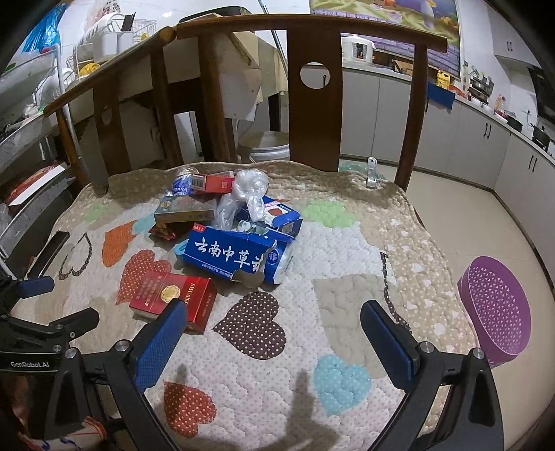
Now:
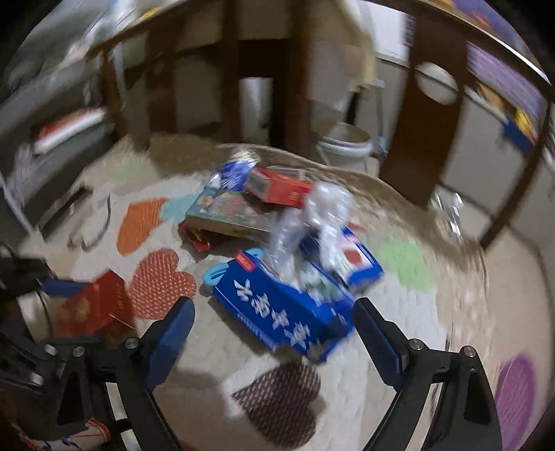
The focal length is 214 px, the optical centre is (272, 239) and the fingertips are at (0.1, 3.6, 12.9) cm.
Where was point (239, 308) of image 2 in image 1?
[202, 259]
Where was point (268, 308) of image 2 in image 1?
[219, 249]
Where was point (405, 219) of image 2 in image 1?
[322, 185]
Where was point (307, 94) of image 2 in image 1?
[224, 115]
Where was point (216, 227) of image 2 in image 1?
[176, 218]
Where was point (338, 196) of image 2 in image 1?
[254, 176]
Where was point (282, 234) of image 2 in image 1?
[223, 212]
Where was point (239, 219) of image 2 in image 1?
[191, 208]
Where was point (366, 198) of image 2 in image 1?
[286, 178]
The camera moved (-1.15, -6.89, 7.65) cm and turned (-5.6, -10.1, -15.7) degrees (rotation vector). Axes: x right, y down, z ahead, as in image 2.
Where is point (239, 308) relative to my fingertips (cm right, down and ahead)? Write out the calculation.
Match in image 1: (202, 259)
Lens distortion: small
Without the rotation = (202, 259) rotated by (5.6, 10.1, 15.7) degrees = (242, 224)
Shift in y = 224 - 308 = -84 px
Pixels from centre = 224 - 239 = -15 px
Depth = (focal length * move down - pixels from centre * move ahead) / shift = (214 * (-6.89) - (-15) * 7.65) / (-84) = (-1474.46 - (-114.75)) / (-84) = -1359.71 / (-84) = 16.2 cm
Right of the camera ~ -2.6 cm
Down from the camera ~ 5.5 cm
From the fingertips = (right, down, depth) - fingertips = (-2.6, 5.5, 16.2) - (0.1, 3.6, 12.9) = (-2.7, 1.9, 3.3) cm
Between the fingers? no
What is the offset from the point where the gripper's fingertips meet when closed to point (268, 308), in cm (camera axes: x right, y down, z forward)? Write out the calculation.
Match in image 1: (219, 249)
Lens distortion: small
Without the rotation = (219, 249) rotated by (5.6, 10.1, 15.7) degrees = (259, 219)
Shift in y = 219 - 308 = -89 px
Pixels from centre = 219 - 239 = -20 px
Depth = (focal length * move down - pixels from centre * move ahead) / shift = (214 * (-6.89) - (-20) * 7.65) / (-89) = (-1474.46 - (-153)) / (-89) = -1321.46 / (-89) = 14.8 cm
Right of the camera ~ -0.3 cm
Down from the camera ~ 5.0 cm
From the fingertips = (right, down, depth) - fingertips = (-0.3, 5.0, 14.8) - (0.1, 3.6, 12.9) = (-0.4, 1.4, 1.9) cm
Between the fingers? maybe
